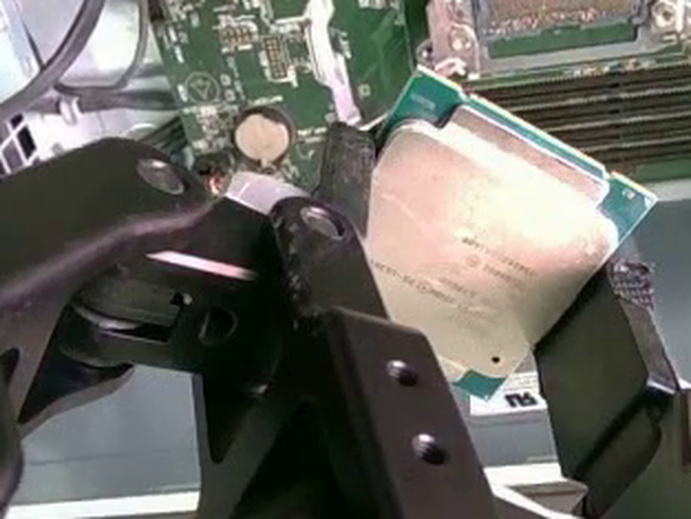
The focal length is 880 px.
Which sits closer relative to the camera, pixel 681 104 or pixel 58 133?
pixel 681 104

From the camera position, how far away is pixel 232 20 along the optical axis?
1.031ft

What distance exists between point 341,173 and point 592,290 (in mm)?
48

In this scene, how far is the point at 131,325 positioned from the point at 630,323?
0.075 metres

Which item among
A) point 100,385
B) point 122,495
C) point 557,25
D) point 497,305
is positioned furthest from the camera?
point 557,25

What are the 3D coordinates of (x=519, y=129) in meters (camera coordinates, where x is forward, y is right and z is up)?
(0.138, 0.028, 0.021)

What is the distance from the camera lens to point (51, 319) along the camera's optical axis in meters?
0.093

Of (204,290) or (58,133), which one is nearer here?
(204,290)

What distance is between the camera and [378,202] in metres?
0.142

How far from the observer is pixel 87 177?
3.99 inches

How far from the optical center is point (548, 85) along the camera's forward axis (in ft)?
1.028

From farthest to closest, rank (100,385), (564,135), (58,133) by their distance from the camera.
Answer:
(58,133), (564,135), (100,385)

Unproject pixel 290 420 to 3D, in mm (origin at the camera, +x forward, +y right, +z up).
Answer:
(92, -6, -17)

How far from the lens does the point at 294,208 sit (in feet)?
0.381

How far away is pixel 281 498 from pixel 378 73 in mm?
259

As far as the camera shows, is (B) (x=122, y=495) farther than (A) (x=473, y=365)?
Yes

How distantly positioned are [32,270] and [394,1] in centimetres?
24.1

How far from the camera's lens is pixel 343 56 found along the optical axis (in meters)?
0.317

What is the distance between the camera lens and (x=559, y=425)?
5.58 inches

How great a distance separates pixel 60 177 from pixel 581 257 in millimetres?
85

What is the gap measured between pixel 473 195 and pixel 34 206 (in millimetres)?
71

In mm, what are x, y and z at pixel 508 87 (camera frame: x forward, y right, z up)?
(316, 60, 63)

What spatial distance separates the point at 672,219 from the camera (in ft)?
1.049
